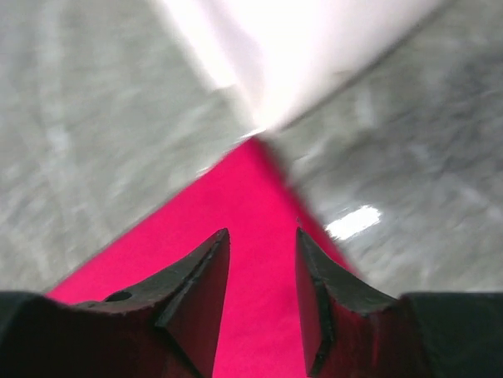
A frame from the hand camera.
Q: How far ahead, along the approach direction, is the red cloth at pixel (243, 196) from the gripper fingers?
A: ~4.4 centimetres
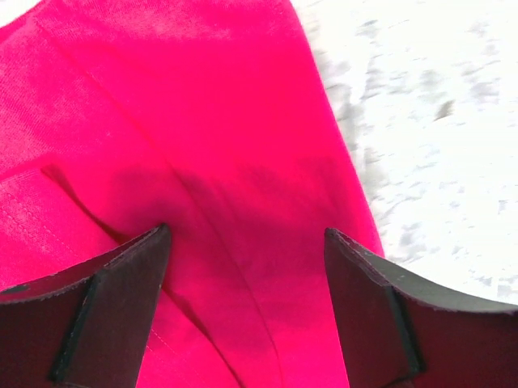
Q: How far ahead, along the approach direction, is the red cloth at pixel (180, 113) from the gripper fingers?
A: ~3.6 centimetres
